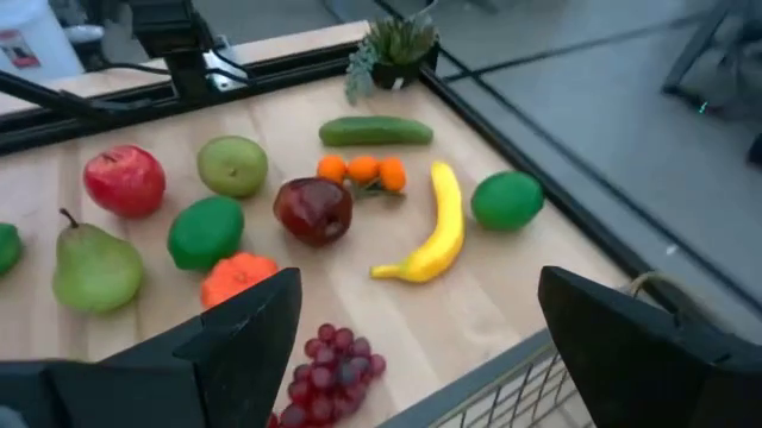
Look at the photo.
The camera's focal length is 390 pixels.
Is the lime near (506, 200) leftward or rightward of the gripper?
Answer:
right
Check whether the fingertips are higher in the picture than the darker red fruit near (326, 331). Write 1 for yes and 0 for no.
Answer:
1
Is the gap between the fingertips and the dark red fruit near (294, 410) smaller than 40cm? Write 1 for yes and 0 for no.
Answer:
1
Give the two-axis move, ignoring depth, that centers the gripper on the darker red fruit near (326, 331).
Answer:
left by 6.2cm, down by 16.6cm
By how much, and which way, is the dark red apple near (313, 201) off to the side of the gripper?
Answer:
left by 8.3cm
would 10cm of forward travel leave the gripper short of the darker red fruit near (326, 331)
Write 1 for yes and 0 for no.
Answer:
1
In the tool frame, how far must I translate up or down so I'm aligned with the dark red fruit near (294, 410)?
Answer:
down by 18.5cm
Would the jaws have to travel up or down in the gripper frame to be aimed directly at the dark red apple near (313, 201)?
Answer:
down
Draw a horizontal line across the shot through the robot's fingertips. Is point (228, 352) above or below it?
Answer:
below
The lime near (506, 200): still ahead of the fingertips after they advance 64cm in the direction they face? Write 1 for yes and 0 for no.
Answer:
0
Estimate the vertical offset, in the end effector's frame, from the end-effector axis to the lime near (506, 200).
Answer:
down by 7.8cm
